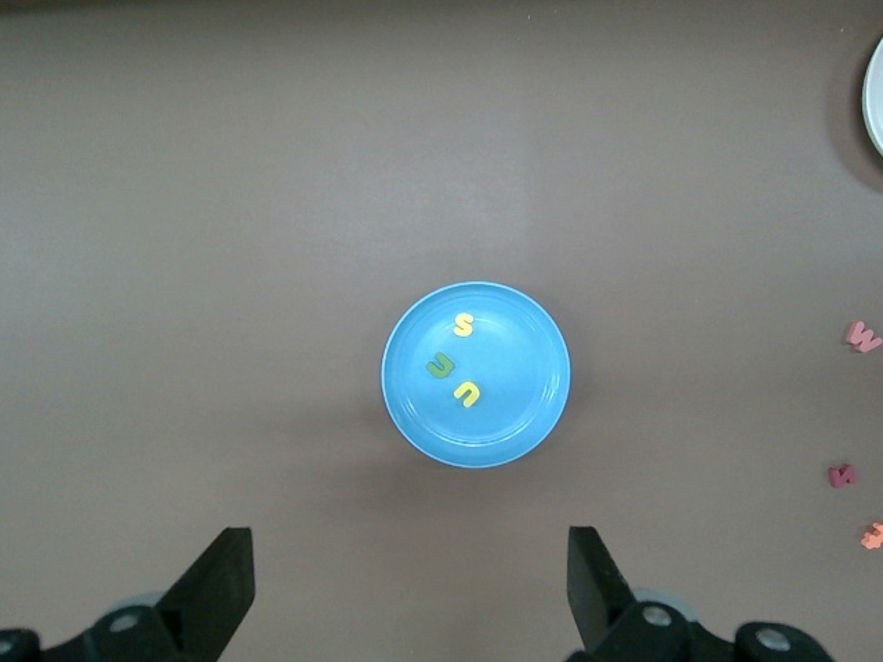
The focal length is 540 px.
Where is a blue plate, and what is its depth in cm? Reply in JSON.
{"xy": [476, 362], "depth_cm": 57.7}
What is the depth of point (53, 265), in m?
0.569
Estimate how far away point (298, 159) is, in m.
0.561
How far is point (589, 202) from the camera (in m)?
0.567
